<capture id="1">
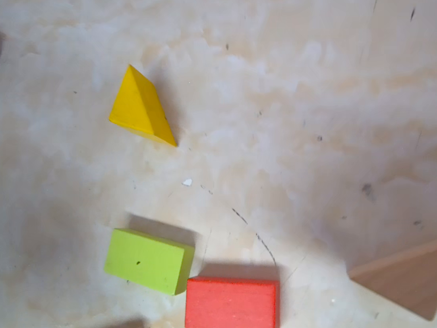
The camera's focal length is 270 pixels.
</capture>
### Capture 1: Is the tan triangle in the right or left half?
right

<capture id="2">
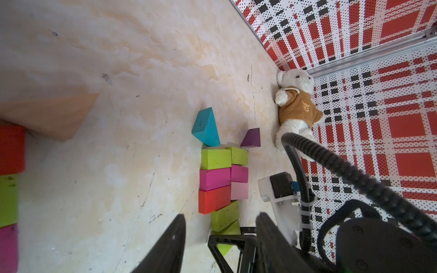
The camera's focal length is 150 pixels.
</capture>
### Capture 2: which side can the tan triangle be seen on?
left

